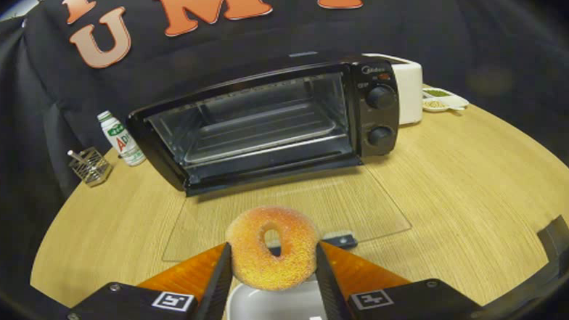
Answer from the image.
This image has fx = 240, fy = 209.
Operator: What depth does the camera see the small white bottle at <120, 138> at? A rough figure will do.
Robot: 50 centimeters
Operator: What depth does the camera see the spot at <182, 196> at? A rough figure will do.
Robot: 39 centimeters
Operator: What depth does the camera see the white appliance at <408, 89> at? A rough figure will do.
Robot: 39 centimeters
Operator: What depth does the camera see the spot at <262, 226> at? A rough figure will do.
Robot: 14 centimeters
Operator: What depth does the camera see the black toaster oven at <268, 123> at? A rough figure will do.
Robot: 41 centimeters
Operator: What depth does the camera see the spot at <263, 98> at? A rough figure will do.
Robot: 48 centimeters
